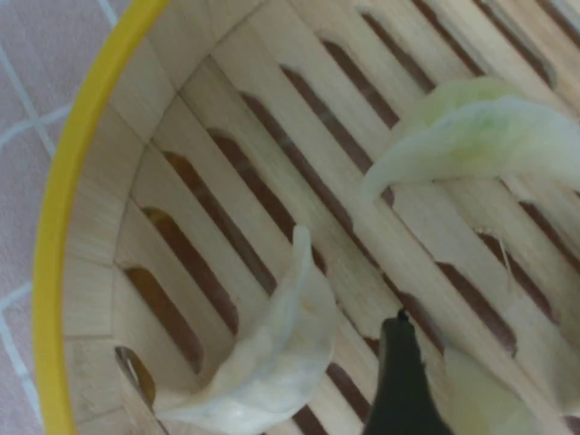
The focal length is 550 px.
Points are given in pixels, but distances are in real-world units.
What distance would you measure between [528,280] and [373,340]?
0.146ft

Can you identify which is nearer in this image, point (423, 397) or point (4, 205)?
point (423, 397)

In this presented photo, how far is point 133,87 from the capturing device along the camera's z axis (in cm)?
13.6

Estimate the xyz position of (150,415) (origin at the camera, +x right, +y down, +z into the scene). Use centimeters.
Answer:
(-3.8, 5.4, 14.9)

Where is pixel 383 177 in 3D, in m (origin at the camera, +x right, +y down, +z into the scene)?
(0.026, -0.011, 0.151)

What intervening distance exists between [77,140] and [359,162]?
7.5 centimetres

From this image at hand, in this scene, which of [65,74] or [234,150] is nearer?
[234,150]

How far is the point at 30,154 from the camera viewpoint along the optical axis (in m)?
0.19

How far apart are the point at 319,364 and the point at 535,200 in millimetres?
73

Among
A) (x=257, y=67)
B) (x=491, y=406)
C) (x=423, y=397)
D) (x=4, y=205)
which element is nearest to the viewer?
(x=423, y=397)

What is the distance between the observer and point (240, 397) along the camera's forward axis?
129 millimetres

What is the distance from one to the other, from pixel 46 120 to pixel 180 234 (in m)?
0.07

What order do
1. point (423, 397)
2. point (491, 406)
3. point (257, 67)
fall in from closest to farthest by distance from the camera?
point (423, 397), point (491, 406), point (257, 67)

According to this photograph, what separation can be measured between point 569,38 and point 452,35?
32mm

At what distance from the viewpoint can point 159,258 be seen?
155 mm

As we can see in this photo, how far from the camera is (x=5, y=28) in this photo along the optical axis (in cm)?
19.5

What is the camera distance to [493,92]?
14.7 cm

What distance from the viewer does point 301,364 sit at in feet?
0.44

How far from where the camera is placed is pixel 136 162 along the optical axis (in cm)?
15.4

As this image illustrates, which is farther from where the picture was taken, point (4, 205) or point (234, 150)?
point (4, 205)

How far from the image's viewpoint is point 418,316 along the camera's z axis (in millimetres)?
147

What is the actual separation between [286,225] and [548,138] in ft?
0.24

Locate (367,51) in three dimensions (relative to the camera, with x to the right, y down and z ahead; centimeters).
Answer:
(2.2, -4.8, 16.0)
